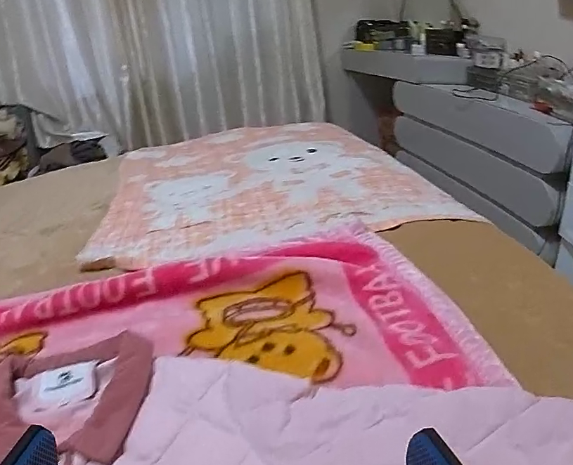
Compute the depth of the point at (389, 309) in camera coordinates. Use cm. From the look of it, the point at (389, 309) is 54.4 cm from the camera.
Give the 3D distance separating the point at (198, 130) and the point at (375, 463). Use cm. The distance of the point at (198, 130) from the point at (375, 463) is about 253.6 cm.
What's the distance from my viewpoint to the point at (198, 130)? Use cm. The picture puts the point at (198, 130) at a depth of 261.8 cm.
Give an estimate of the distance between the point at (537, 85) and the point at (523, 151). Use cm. A straight line from the point at (537, 85) to the point at (523, 151) would be 38.6 cm long.
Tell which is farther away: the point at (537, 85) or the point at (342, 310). Of the point at (537, 85) and the point at (342, 310), the one farther from the camera is the point at (537, 85).
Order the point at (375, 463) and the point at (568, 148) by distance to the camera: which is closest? Measured from the camera, the closer of the point at (375, 463) and the point at (568, 148) is the point at (375, 463).
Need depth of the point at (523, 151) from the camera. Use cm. Measured from the camera, the point at (523, 151) is 135.1 cm away.
